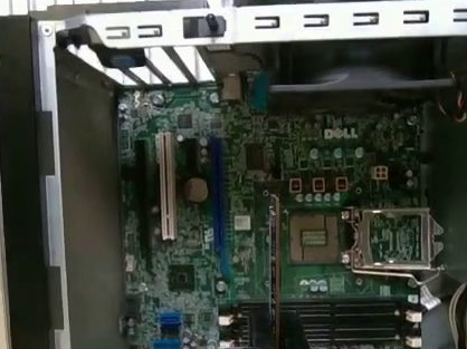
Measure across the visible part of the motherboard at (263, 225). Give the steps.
Physical span ≈ 24.3 cm
Endpoints: (125, 226), (428, 224)
Span in the image = √((428 - 125)² + (226 - 224)²) = 303 px
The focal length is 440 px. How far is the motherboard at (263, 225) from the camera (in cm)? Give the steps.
Distance from the camera = focal length · physical span / span in the image = 440 · 24.3 / 303 = 35.3 cm
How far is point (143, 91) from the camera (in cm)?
36.1
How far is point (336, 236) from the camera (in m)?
0.36
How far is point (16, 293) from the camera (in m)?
0.22
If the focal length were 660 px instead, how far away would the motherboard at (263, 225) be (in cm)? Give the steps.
Distance from the camera = focal length · physical span / span in the image = 660 · 24.3 / 303 = 52.9 cm
